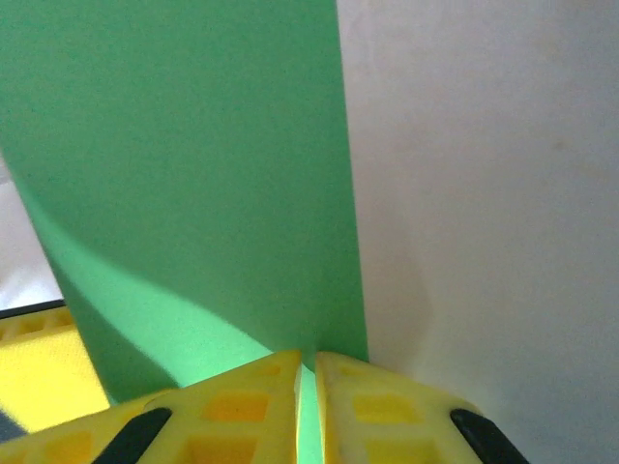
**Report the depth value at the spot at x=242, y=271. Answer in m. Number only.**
0.089

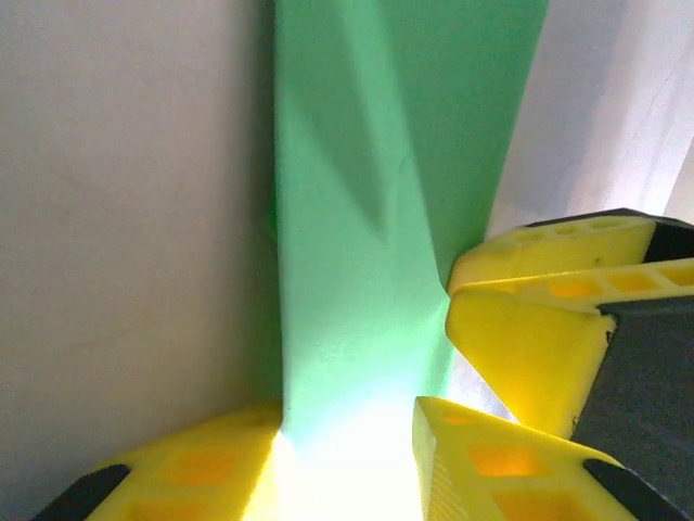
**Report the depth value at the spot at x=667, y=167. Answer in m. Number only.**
0.409

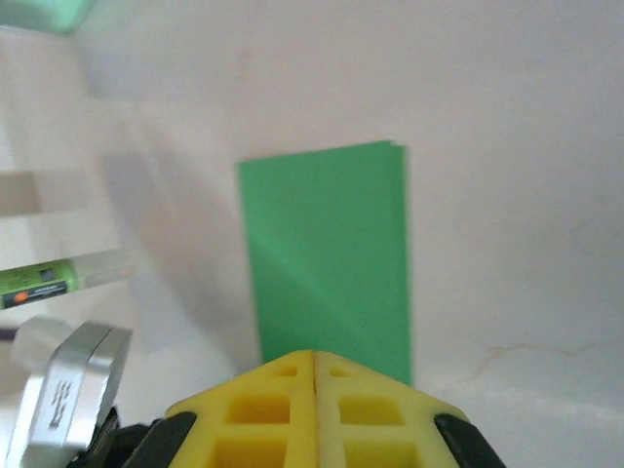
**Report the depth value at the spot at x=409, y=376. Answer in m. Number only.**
0.147

